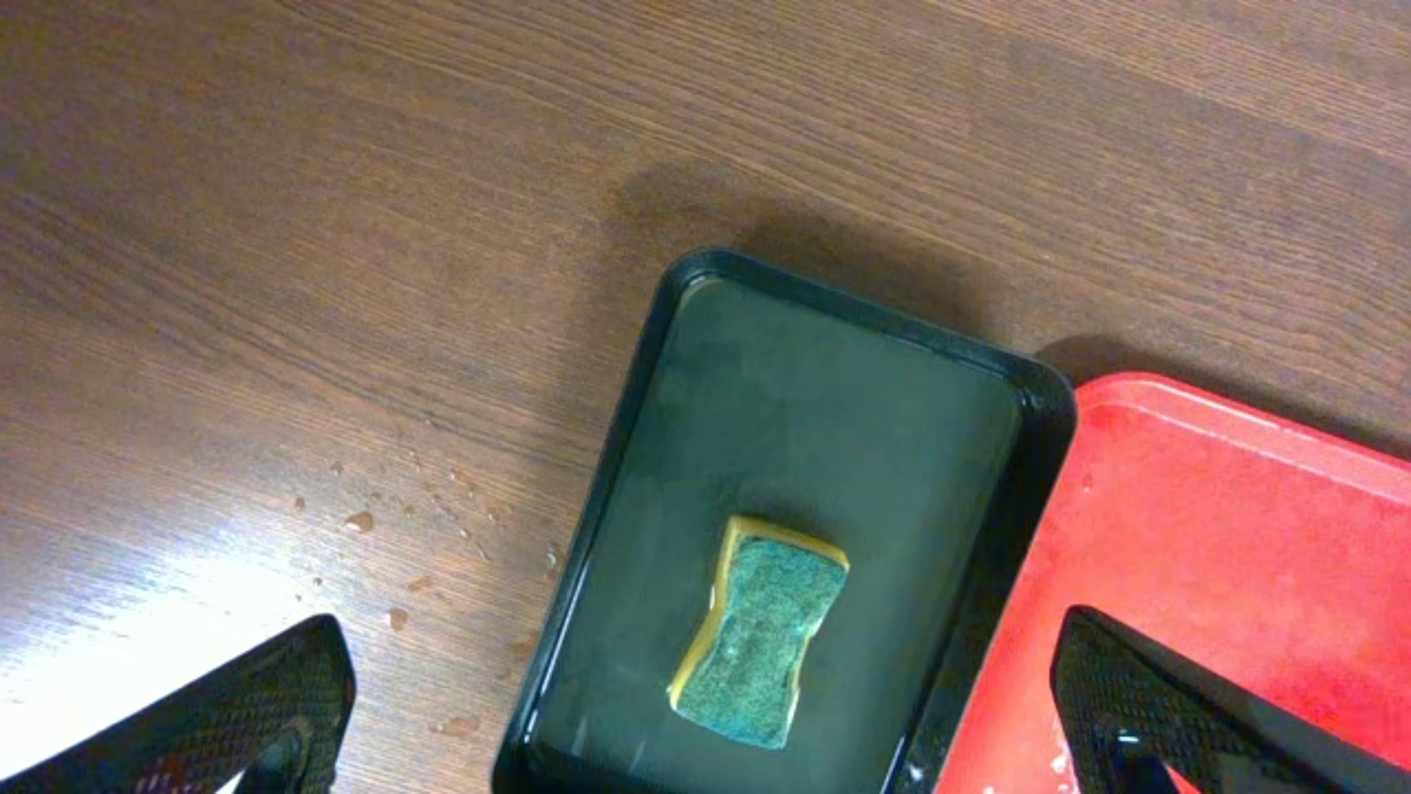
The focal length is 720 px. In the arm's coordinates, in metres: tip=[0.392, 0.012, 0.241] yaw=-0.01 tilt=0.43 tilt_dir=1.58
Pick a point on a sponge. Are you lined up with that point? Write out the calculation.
Sponge: pixel (781, 572)
Where the gripper would land: (712, 458)
Offset right in the image ≈ 0.030 m
Offset up in the image ≈ -0.049 m
Image right, in the arm's axes = (cos(yaw), sin(yaw)) = (cos(-0.01), sin(-0.01)) = (1.000, -0.010)
Image up, in the arm's axes = (-sin(yaw), cos(yaw)) = (0.010, 1.000)
Move = offset right · image right + offset up · image up = 0.030 · (1.000, -0.010) + (-0.049) · (0.010, 1.000) = (0.030, -0.049) m
Target = tip + move = (0.392, 0.012) + (0.030, -0.049) = (0.422, -0.037) m
Distance to move = √(0.030² + (-0.049)²) = 0.057 m
Lined up (within 0.02 m)? 0.057 ≥ 0.02, so no
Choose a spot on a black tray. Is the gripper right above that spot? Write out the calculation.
Black tray: pixel (821, 417)
Where the gripper would land: (712, 458)
Offset right in the image ≈ 0.052 m
Offset up in the image ≈ 0.020 m
Image right, in the arm's axes = (cos(yaw), sin(yaw)) = (cos(-0.01), sin(-0.01)) = (1.000, -0.010)
Image up, in the arm's axes = (-sin(yaw), cos(yaw)) = (0.010, 1.000)
Move = offset right · image right + offset up · image up = 0.052 · (1.000, -0.010) + 0.020 · (0.010, 1.000) = (0.052, 0.019) m
Target = tip + move = (0.392, 0.012) + (0.052, 0.019) = (0.444, 0.031) m
Distance to move = √(0.052² + 0.019²) = 0.055 m
Lined up (within 0.02 m)? 0.055 ≥ 0.02, so no
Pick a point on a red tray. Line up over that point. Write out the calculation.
Red tray: pixel (1226, 526)
Where the gripper would land: (712, 458)
Offset right in the image ≈ 0.251 m
Offset up in the image ≈ -0.032 m
Image right, in the arm's axes = (cos(yaw), sin(yaw)) = (cos(-0.01), sin(-0.01)) = (1.000, -0.010)
Image up, in the arm's axes = (-sin(yaw), cos(yaw)) = (0.010, 1.000)
Move = offset right · image right + offset up · image up = 0.251 · (1.000, -0.010) + (-0.032) · (0.010, 1.000) = (0.251, -0.035) m
Target = tip + move = (0.392, 0.012) + (0.251, -0.035) = (0.643, -0.023) m
Distance to move = √(0.251² + (-0.035)²) = 0.253 m
Lined up to begin with (within 0.02 m)? 0.253 ≥ 0.02, so no
